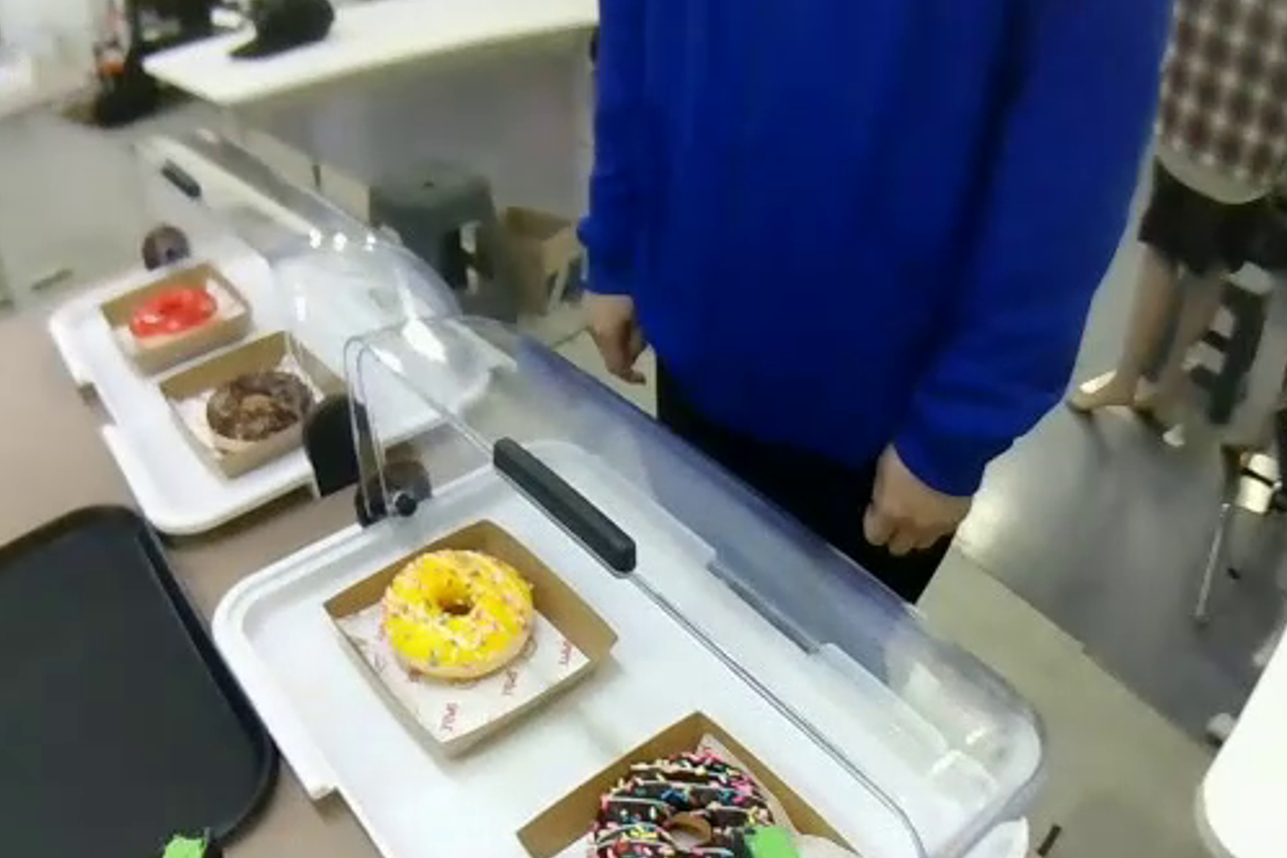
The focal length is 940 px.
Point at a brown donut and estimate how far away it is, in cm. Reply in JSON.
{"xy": [264, 401], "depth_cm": 80.3}
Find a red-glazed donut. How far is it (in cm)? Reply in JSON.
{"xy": [171, 311], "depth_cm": 92.2}
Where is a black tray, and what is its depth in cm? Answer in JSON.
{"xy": [58, 717], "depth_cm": 61.7}
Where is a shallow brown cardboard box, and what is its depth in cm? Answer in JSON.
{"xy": [556, 600], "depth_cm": 61.4}
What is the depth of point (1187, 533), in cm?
165.7
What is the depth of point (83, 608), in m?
0.690
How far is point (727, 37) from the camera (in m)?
0.510
